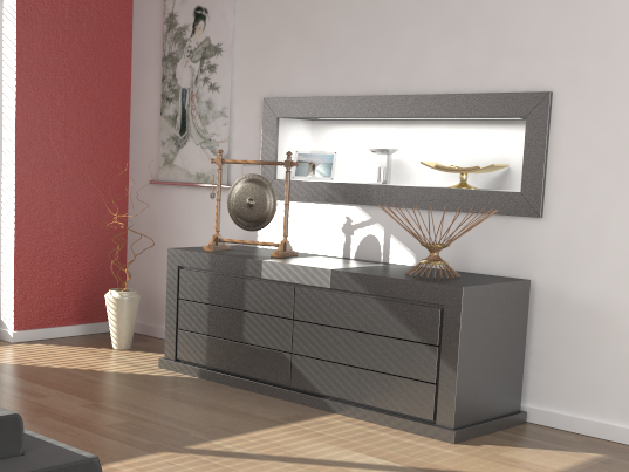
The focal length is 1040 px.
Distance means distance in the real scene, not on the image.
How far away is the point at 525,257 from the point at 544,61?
801 millimetres

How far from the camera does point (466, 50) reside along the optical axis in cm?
464

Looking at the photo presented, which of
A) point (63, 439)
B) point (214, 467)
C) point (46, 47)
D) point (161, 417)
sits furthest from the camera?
point (46, 47)

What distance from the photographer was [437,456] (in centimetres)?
384

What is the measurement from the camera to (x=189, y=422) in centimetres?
411

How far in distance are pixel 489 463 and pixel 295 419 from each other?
84cm

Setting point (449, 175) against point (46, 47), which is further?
point (46, 47)

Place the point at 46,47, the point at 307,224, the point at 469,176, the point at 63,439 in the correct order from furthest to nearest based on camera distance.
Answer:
the point at 46,47
the point at 307,224
the point at 469,176
the point at 63,439

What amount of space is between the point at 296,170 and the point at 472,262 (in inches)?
46.1

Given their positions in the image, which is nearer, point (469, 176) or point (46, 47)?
point (469, 176)

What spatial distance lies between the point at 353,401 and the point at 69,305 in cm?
222

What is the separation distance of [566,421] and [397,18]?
194cm

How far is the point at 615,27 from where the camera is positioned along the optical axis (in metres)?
4.21

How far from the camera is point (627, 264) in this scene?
419 cm

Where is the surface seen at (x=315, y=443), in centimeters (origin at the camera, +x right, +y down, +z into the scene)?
(1, 78, 391)

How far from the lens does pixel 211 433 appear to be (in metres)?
3.95

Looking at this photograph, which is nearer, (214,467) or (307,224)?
(214,467)

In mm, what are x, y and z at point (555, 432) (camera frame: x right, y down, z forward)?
(977, 803, 4302)

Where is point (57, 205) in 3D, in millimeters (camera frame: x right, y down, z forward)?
(-1448, -175, 5788)

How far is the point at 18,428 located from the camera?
2.88m

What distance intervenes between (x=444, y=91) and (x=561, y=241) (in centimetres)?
86

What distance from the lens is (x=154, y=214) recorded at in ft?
19.8

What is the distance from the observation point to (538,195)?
4408mm
